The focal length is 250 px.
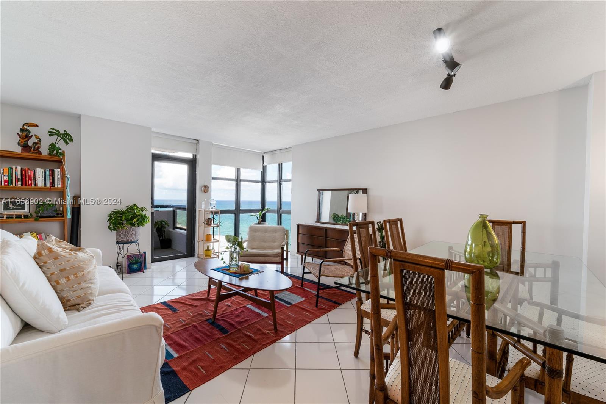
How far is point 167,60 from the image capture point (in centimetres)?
228

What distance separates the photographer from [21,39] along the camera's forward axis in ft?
6.57

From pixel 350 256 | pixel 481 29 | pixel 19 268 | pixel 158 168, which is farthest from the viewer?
pixel 158 168

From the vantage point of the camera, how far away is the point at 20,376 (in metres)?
1.02

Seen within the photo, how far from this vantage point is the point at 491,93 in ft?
9.59

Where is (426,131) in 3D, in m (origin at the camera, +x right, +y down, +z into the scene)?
(1.88, -1.08, 3.85)

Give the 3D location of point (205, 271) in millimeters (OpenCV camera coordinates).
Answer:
(-1110, 798, 2883)

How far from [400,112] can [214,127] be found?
10.00ft

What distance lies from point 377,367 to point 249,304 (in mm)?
2294

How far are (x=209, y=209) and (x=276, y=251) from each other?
218 cm

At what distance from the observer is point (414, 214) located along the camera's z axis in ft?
13.0

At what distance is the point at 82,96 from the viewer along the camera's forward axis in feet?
10.4

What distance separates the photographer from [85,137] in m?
3.96

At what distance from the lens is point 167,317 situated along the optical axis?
2738 millimetres

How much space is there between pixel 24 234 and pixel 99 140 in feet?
5.43

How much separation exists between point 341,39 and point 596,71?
251 centimetres

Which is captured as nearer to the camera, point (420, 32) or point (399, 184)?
point (420, 32)

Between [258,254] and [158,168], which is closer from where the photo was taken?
[258,254]

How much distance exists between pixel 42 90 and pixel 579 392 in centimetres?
527

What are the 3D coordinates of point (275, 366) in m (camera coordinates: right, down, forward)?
(-0.22, 1.31, 2.01)

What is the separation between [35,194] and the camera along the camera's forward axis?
11.9 ft

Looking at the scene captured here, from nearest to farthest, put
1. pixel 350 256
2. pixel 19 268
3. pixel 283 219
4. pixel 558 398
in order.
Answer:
pixel 558 398, pixel 19 268, pixel 350 256, pixel 283 219

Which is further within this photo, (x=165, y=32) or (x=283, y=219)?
(x=283, y=219)
